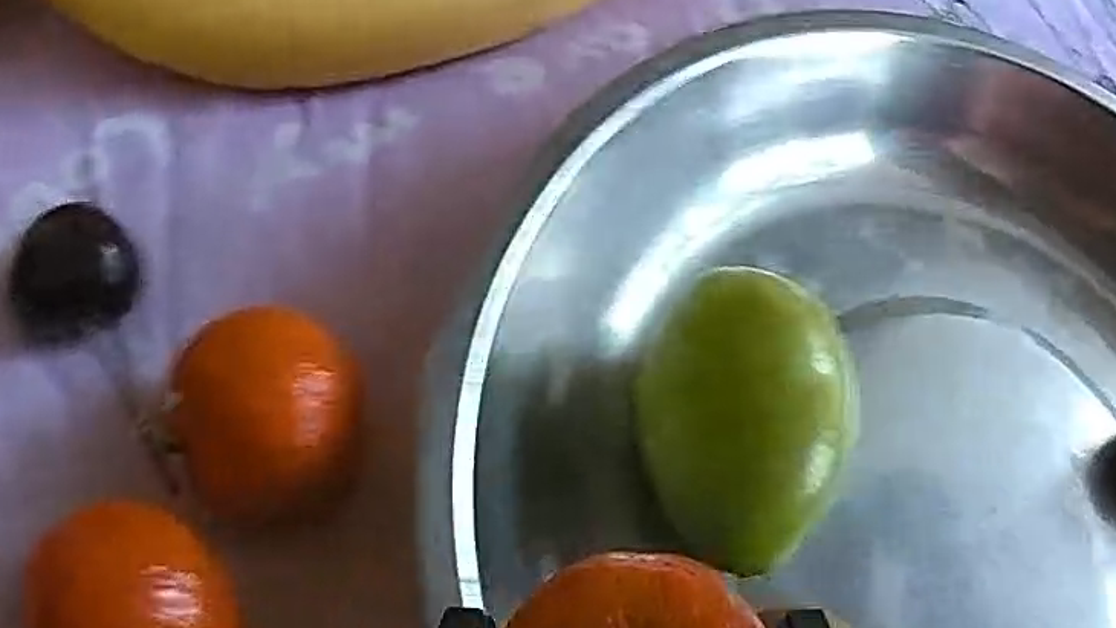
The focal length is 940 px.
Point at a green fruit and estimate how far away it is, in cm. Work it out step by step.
Pixel: (745, 399)
Edges: (637, 371), (843, 464)
Size in the image = √((843 − 637)² + (464 − 371)²) = 226 px
Real size ≈ 4.0 cm
Depth = focal length × real size ÷ size in the image = 940 × 4.0 ÷ 226 = 16.6 cm
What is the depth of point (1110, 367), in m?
0.221
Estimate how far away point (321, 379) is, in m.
0.148
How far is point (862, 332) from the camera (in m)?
0.207
